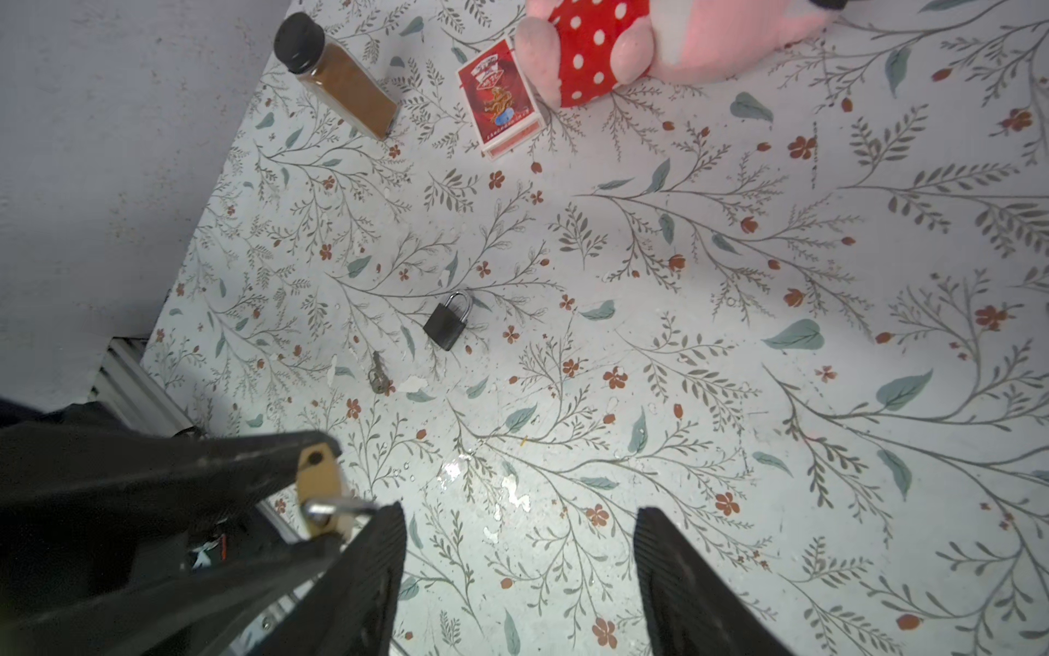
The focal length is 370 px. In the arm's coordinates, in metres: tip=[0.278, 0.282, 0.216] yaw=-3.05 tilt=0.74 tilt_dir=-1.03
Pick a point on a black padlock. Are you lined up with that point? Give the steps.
Black padlock: pixel (446, 326)
Spot straight below the gripper: (614, 439)
Error right in the picture ≈ -0.142 m
Error up in the picture ≈ 0.087 m
Picture right, in the arm's axes = (cos(yaw), sin(yaw)) = (cos(-3.05), sin(-3.05)) = (-0.996, -0.091)
Picture up, in the arm's axes = (-sin(yaw), cos(yaw)) = (0.091, -0.996)
Move = error right · picture right + error up · picture up = -0.142 · (-0.996, -0.091) + 0.087 · (0.091, -0.996) = (0.149, -0.074) m
Target = tip + move = (0.278, 0.282) + (0.149, -0.074) = (0.427, 0.208) m
Length of the move = √(0.149² + (-0.074)²) = 0.166 m
Lined up (within 0.02 m)? 0.166 ≥ 0.02, so no
